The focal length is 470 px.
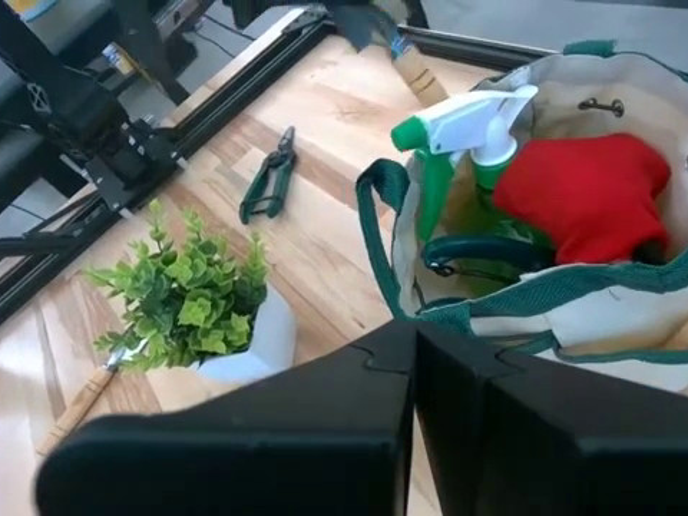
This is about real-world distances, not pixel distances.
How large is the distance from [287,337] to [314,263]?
0.302 ft

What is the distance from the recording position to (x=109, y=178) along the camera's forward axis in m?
0.72

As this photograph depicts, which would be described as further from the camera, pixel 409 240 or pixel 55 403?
pixel 55 403

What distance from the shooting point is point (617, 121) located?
25.7 cm

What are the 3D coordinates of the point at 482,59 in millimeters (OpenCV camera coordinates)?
(157, -224, 519)

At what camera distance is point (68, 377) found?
529 mm

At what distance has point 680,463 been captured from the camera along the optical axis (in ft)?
0.12

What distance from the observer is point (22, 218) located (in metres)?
0.87

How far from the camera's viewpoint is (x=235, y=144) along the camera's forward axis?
67.2 centimetres

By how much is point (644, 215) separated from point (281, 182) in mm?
396

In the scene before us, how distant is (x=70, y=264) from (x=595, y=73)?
68.2 cm

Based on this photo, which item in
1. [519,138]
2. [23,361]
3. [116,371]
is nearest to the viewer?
[519,138]

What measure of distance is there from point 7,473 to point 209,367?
11.79 inches

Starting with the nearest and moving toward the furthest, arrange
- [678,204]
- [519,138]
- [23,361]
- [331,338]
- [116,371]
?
[678,204] < [519,138] < [331,338] < [116,371] < [23,361]

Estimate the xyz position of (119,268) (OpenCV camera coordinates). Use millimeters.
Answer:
(-131, 6, 281)

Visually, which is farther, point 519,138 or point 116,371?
point 116,371

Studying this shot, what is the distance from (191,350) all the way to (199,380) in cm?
12.0

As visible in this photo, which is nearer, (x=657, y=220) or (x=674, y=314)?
(x=674, y=314)

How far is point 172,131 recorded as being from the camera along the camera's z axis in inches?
28.83

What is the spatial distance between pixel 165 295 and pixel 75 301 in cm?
38.7

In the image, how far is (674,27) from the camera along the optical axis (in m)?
1.61

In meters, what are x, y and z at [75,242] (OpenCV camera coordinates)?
(-0.377, -0.021, 0.674)

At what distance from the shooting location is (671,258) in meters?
0.23
